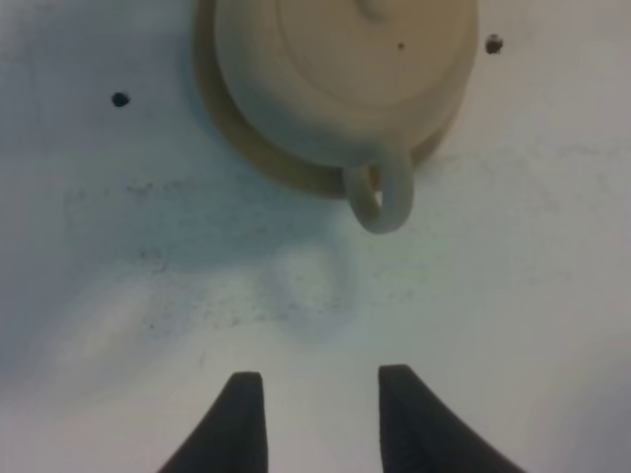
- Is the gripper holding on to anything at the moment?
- No, its two dark fingers are apart with nothing between them.
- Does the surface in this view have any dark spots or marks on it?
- Yes, there are dark spots and scuff marks on the pale surface.
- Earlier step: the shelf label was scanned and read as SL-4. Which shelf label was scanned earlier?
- The shelf label scanned earlier was SL-4.
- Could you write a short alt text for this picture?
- A beige, rounded pot with a loop handle sits on a round base on a pale, scuffed surface, with dark gripper fingers below.
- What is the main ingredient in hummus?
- Chickpeas
- How far is the wide flat saucer at (232, 138) beyond the brown teapot at (345, 69) as seen from the camera? Answer in cm. Answer in JSON.
- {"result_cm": 5.2}
- In this picture, how far from the camera is the surface at (132, 454)? Answer in cm. Answer in JSON.
- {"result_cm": 22.8}
- the depth at the surface at (258, 242)? Answer in cm. Answer in JSON.
- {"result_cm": 23.9}
